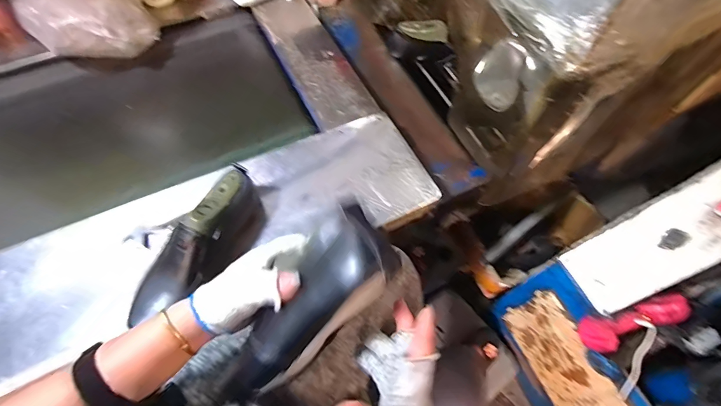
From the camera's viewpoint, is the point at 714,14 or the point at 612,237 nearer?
the point at 714,14

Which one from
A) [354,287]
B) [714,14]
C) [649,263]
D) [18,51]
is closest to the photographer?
[354,287]

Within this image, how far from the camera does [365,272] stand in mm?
333

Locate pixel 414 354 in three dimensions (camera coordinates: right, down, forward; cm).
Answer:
(4.5, 12.6, 32.4)

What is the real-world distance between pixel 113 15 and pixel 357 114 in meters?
0.526

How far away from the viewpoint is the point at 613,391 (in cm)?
75.5

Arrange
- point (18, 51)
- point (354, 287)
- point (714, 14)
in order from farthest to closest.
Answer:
point (18, 51) → point (714, 14) → point (354, 287)

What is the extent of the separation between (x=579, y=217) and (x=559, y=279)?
1.573 feet

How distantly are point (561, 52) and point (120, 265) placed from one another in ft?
2.389

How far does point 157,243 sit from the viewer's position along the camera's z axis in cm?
66.3

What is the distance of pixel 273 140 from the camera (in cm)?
78.0

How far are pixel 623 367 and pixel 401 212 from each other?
0.503 meters

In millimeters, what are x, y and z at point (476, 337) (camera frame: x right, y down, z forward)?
(337, 390, 1126)

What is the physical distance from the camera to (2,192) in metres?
0.905

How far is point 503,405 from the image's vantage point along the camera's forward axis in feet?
4.118

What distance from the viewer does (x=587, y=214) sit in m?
1.177

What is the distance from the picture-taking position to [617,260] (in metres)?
0.737

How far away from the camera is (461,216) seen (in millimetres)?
981

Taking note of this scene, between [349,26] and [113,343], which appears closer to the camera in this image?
[113,343]

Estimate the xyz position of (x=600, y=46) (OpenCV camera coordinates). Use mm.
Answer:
(282, -184, 450)

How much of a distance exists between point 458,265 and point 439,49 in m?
0.599

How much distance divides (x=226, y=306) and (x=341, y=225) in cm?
14.3

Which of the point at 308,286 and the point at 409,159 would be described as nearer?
the point at 308,286
